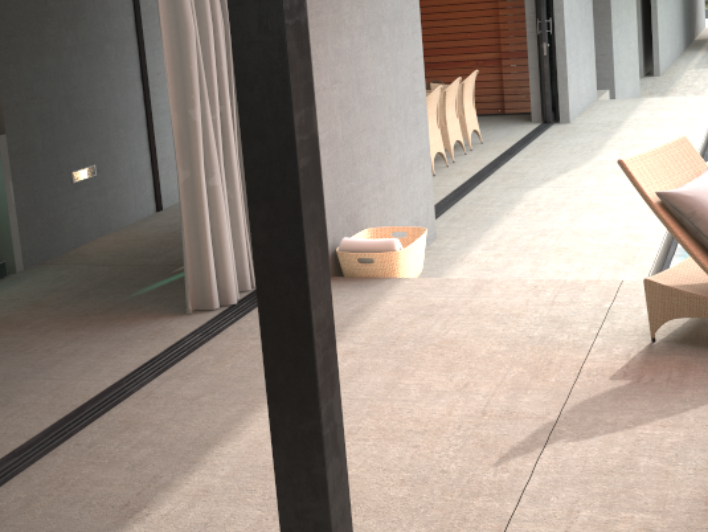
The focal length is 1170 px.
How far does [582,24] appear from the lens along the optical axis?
50.5 feet

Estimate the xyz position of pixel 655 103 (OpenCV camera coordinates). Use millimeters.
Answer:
(4025, -2165, 15545)

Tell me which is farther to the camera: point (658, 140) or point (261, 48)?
point (658, 140)

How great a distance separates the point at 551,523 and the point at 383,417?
110cm

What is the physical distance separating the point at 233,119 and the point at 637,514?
11.6 feet

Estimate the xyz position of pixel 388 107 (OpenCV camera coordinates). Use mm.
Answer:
(233, -1071, 7858)

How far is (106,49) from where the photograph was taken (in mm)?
8497

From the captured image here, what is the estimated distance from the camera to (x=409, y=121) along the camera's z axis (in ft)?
27.2

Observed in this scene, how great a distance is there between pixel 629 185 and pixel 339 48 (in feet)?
13.8

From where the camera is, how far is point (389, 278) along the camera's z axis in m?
6.75

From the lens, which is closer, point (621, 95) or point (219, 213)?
point (219, 213)

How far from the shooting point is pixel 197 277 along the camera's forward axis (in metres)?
6.29

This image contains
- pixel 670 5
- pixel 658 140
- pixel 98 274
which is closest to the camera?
pixel 98 274

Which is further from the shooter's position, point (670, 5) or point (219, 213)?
point (670, 5)

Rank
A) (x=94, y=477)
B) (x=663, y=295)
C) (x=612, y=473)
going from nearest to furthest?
(x=612, y=473) → (x=94, y=477) → (x=663, y=295)

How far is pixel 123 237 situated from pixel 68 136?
834 millimetres

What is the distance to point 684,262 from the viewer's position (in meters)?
5.52

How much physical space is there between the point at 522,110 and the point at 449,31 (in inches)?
70.5

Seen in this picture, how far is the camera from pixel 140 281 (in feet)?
23.3

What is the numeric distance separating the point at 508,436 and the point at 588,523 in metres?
0.74

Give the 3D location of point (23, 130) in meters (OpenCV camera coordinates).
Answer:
(-2.17, -0.89, 7.59)

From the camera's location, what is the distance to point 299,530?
2.60 m

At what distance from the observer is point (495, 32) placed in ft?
62.2
